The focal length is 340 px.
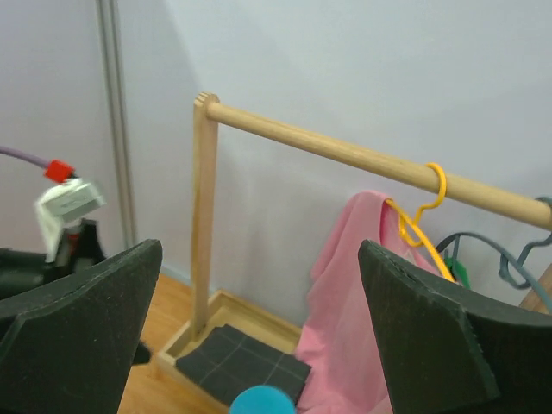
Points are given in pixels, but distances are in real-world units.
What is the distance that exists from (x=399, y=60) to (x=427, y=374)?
1.753 ft

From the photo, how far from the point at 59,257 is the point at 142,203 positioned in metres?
0.682

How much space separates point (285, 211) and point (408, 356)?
2.103 ft

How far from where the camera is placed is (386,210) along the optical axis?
51.3cm

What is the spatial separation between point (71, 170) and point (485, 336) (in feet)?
1.132

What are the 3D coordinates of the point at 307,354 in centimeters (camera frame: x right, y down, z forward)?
(7.9, 34.6, 77.4)

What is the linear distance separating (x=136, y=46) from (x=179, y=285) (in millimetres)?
618

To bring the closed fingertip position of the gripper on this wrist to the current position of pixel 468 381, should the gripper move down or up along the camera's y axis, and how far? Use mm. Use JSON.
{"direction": "down", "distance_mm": 17}

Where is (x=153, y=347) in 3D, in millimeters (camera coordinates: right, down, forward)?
(-280, 334, 781)

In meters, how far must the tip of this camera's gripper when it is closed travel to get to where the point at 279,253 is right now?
0.655

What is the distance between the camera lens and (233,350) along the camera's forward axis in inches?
29.84

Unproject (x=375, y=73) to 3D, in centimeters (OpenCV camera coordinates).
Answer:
(16.6, -21.3, 54.3)

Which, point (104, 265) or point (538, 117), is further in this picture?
point (538, 117)

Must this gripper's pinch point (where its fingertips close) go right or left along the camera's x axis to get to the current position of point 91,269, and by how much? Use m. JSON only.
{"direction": "left", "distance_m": 0.052}

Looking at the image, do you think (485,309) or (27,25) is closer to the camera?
(485,309)

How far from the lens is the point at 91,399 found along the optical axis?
9.5 cm

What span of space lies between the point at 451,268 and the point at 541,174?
0.192 metres

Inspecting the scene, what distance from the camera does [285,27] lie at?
0.573 m

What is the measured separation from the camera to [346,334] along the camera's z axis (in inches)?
25.44

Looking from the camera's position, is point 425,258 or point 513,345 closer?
point 513,345

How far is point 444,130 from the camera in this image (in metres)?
0.533

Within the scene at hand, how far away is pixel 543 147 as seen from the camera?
1.588 feet

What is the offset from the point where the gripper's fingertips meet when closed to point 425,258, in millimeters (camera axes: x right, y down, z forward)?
(209, 52, 295)

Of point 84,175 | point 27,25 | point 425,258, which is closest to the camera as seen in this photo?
point 425,258

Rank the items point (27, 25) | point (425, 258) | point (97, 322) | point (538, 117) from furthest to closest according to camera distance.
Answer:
point (27, 25) → point (538, 117) → point (425, 258) → point (97, 322)

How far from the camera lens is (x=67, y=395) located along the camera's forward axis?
8.3cm

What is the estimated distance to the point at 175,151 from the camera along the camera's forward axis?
80.2 centimetres
